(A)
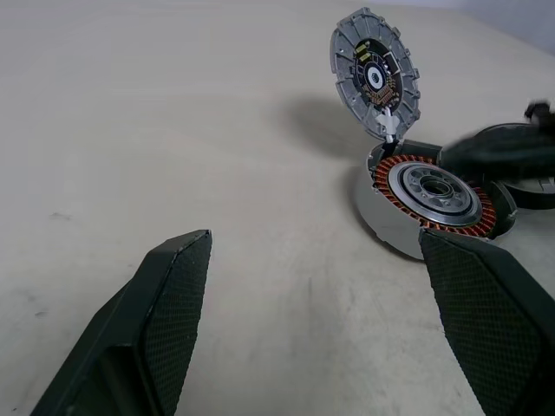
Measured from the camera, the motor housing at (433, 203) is 16.1 cm away.
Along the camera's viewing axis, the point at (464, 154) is 18.5 cm out.
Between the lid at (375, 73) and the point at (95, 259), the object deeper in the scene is the lid at (375, 73).
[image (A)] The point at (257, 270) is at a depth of 14.1 cm.
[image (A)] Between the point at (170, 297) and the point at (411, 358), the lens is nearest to the point at (170, 297).
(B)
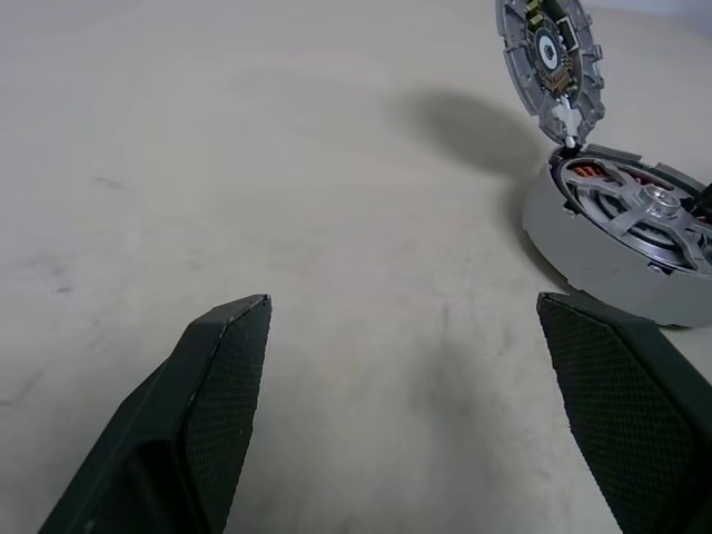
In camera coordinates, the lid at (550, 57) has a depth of 18.9 cm.
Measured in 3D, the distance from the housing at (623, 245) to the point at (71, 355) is 18.2 cm.
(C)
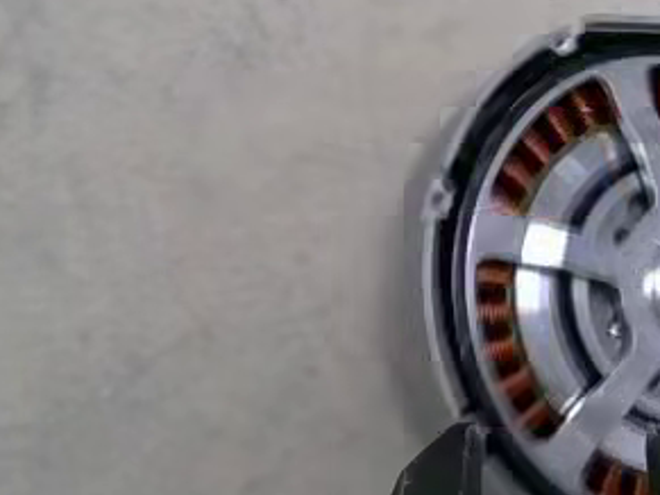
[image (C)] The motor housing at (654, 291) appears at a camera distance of 12.1 cm.
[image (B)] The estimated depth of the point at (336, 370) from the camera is 13.0 cm.
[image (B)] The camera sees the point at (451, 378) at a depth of 13.6 cm.
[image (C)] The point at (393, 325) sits 13.5 cm from the camera.
